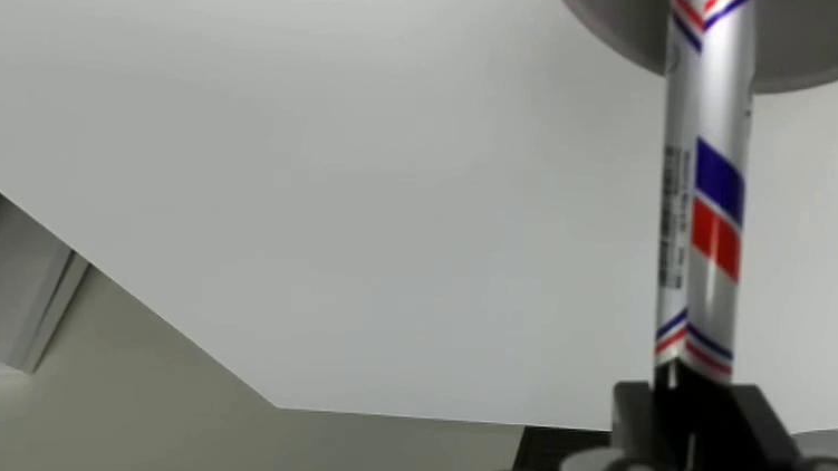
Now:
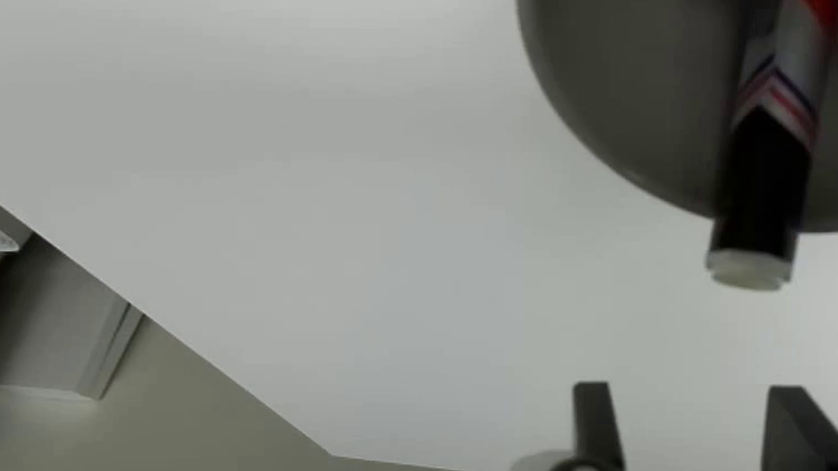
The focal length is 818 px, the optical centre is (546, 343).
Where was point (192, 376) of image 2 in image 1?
[131, 346]
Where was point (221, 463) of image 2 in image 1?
[162, 433]
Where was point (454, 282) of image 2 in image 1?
[400, 197]
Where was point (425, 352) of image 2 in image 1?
[372, 280]
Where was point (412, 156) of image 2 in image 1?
[355, 49]
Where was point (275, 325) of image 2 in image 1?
[215, 257]
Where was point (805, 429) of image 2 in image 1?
on the gripper
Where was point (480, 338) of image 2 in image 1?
[427, 261]
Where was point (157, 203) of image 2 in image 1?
[88, 117]
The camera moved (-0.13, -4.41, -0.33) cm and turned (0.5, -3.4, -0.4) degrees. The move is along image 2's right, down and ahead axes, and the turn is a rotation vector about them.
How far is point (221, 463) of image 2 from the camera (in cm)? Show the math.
Match in image 1: (162, 433)
Lens distortion: small
Corrected for the turn = (162, 433) rotated by (-0.5, 3.4, 0.4) degrees = (219, 435)
Disparity in y = 435 − 463 = -28 px
Pixels from centre = 435 − 343 = 92 px
Depth = (focal length × move down − pixels from centre × move ahead) / disparity = (818 × (-4.41) − 92 × (-0.33)) / (-28) = (-3607.38 − (-30.36)) / (-28) = -3577.02 / (-28) = 127.8 cm
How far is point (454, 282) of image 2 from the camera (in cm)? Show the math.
Match in image 1: (400, 197)
Lens distortion: small
Corrected for the turn = (400, 197) rotated by (-0.5, 3.4, 0.4) degrees = (451, 205)
Disparity in y = 205 − 282 = -77 px
Pixels from centre = 205 − 343 = -138 px
Depth = (focal length × move down − pixels from centre × move ahead) / disparity = (818 × (-4.41) − (-138) × (-0.33)) / (-77) = (-3607.38 − 45.54) / (-77) = -3652.92 / (-77) = 47.4 cm
